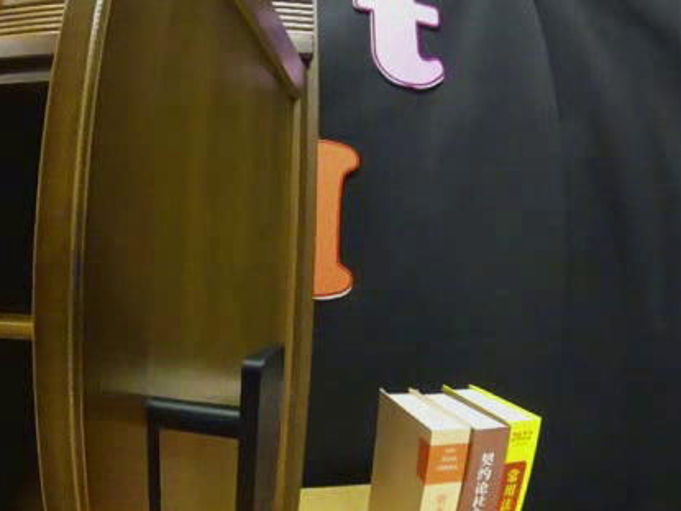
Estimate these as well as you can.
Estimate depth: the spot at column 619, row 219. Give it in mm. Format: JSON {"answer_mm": 1086}
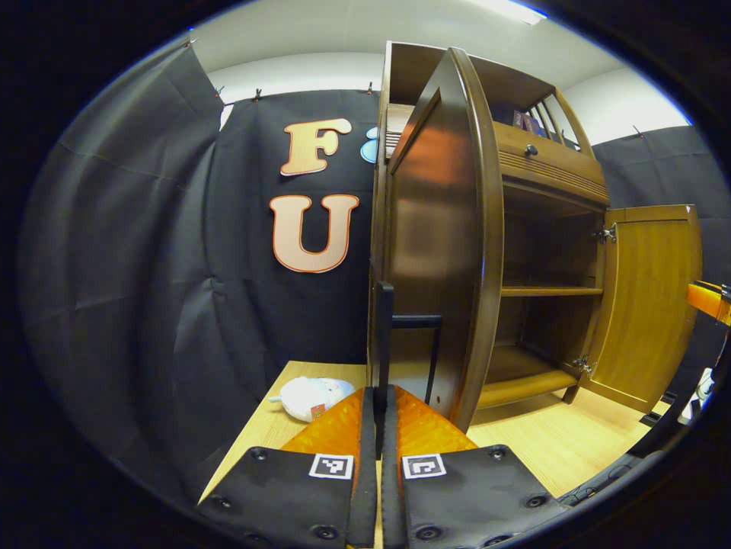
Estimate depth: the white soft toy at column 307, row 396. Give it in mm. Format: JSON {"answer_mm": 475}
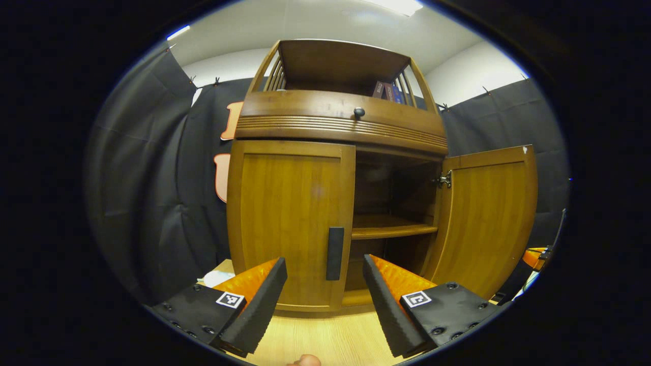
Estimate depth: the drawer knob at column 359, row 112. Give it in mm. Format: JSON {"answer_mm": 334}
